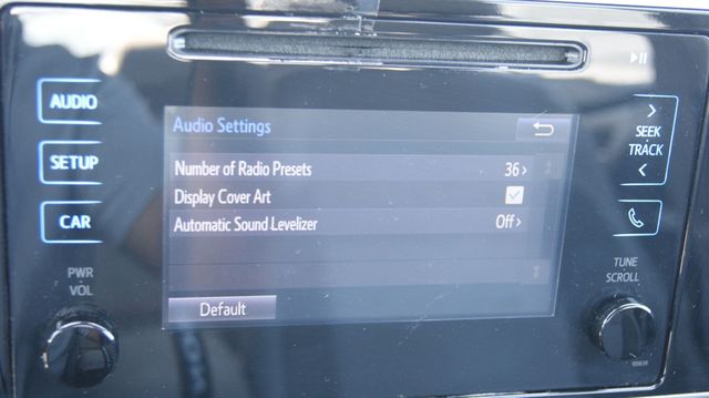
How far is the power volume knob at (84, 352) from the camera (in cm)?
30.4
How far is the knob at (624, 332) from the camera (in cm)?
34.7
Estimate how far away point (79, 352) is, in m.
0.30
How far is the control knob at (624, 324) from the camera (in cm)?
34.7
